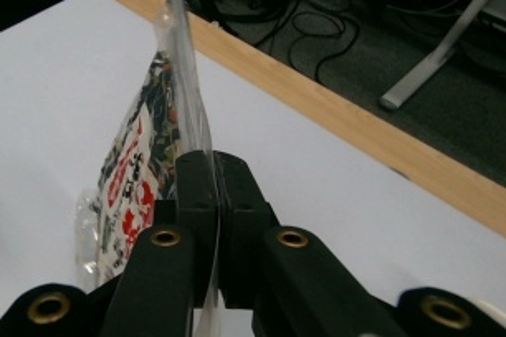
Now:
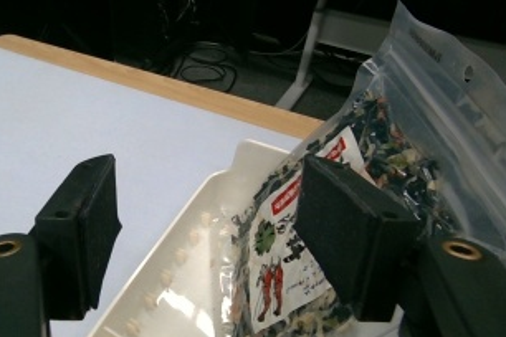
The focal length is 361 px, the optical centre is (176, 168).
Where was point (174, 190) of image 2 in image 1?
hidden
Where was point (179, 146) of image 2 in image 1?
[335, 210]
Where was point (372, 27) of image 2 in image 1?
out of view
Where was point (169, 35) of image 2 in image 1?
out of view
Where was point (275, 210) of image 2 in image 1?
out of view
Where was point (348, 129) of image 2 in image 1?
out of view
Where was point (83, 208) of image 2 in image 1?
on the gripper
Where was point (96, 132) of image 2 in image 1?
hidden
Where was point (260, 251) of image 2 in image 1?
out of view
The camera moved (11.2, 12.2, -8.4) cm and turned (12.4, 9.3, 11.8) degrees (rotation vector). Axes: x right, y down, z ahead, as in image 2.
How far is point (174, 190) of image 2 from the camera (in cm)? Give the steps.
In image 1: hidden, so can't triangulate
Estimated depth ≈ 40.4 cm
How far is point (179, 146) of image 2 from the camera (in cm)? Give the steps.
In image 1: (335, 210)
Lens distortion: small
Corrected for the turn = (335, 210) rotated by (-12.4, -9.3, -11.8) degrees = (287, 259)
Parallax in y = 259 - 146 = 113 px
Pixels from centre = 259 - 168 = 91 px
Depth = (focal length × move down - pixels from centre × move ahead) / parallax = (361 × 12.2 - 91 × (-8.4)) / 113 = (4404.2 - (-764.4)) / 113 = 5168.6 / 113 = 45.7 cm
